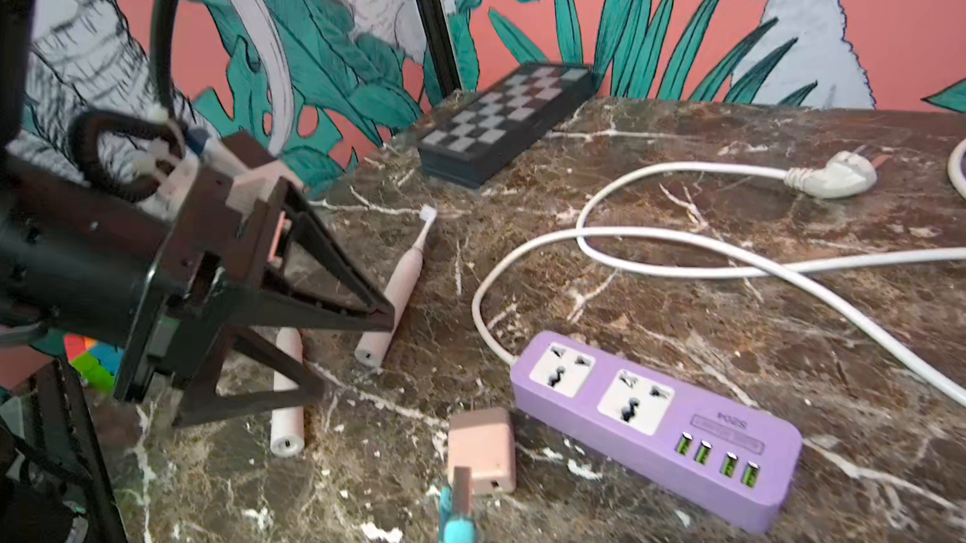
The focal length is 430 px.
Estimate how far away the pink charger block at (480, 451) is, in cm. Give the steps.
Real size: about 4.2 cm
Opposite edges: (448, 452), (514, 450)
Apparent size = sqrt((514 - 448)^2 + (452 - 450)^2) = 66 px
Distance from the camera = focal length * real size / apparent size = 430 * 4.2 / 66 = 27.4 cm
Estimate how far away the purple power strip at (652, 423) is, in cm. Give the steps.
Real size: about 5.5 cm
Opposite edges: (631, 468), (675, 379)
Apparent size = sqrt((675 - 631)^2 + (468 - 379)^2) = 99 px
Distance from the camera = focal length * real size / apparent size = 430 * 5.5 / 99 = 23.9 cm
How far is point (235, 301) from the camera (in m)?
0.159
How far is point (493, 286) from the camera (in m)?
0.408
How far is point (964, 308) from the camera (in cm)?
27.1
